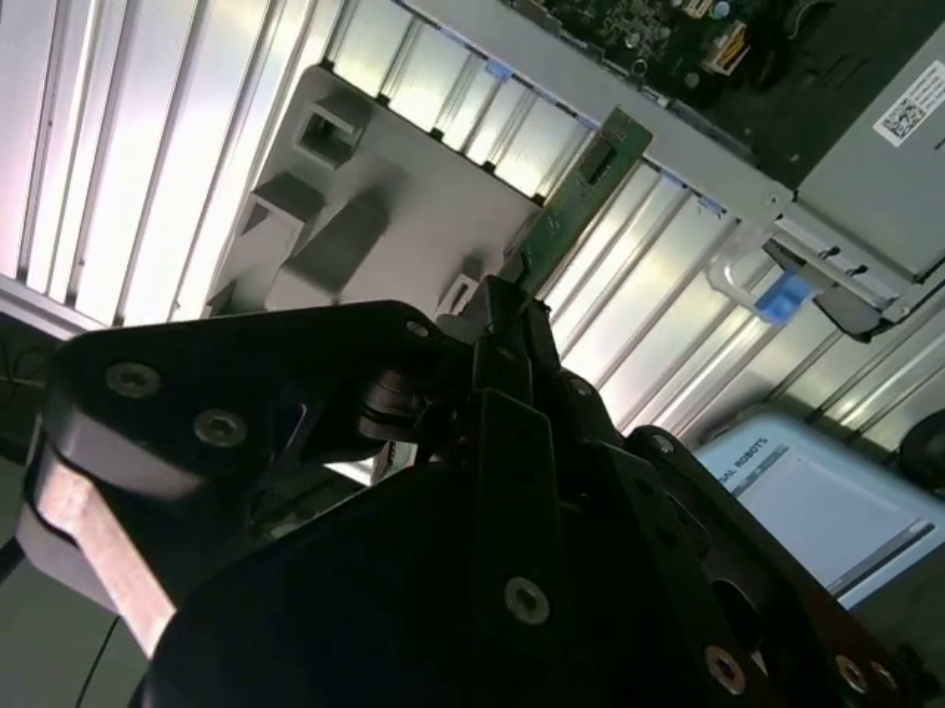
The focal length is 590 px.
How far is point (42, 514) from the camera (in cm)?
7.7
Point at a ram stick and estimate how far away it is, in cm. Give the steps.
Location: (585, 192)
Opposite edges: (515, 282), (636, 122)
Apparent size = sqrt((636 - 515)**2 + (282 - 122)**2) = 201 px
True size ~ 5.5 cm
Distance = focal length * true size / apparent size = 590 * 5.5 / 201 = 16.1 cm
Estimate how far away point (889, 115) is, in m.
0.20
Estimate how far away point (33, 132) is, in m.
0.40
